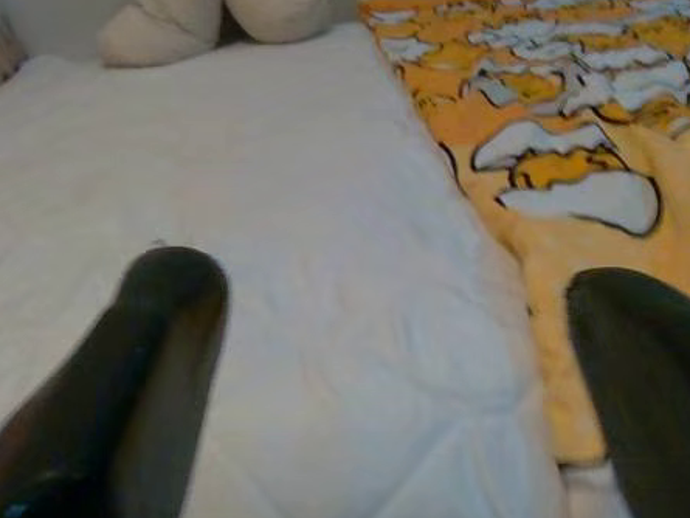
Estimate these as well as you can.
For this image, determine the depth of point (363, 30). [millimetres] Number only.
1243

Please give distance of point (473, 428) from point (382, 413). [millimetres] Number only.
53

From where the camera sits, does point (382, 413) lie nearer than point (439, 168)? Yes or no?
Yes.

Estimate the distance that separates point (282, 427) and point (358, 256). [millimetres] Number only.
176

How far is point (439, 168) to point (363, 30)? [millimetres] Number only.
714

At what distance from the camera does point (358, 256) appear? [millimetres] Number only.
510

